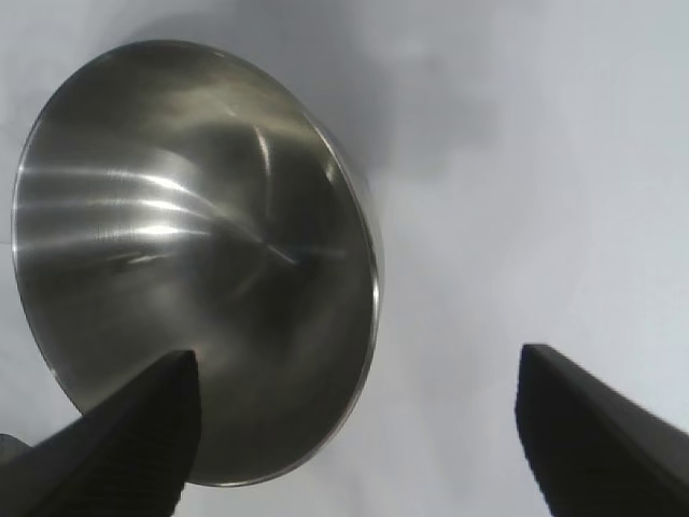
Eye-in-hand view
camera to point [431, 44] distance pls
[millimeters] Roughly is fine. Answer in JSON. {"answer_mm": 230}
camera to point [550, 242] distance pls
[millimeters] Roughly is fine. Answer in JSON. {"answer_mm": 224}
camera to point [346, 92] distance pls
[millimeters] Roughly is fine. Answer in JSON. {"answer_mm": 243}
